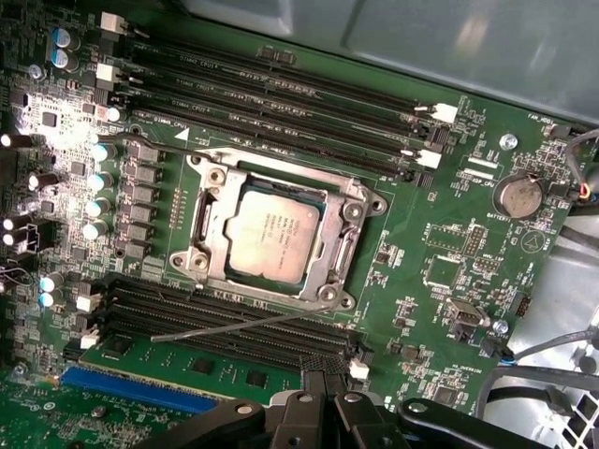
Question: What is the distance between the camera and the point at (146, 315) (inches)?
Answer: 8.0 in

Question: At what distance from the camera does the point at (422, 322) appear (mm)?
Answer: 206 mm

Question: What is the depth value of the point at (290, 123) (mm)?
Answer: 178 mm

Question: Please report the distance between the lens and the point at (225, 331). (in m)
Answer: 0.204 m

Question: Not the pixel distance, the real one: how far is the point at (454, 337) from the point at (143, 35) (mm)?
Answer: 222 mm

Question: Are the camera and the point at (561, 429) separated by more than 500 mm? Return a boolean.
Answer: false

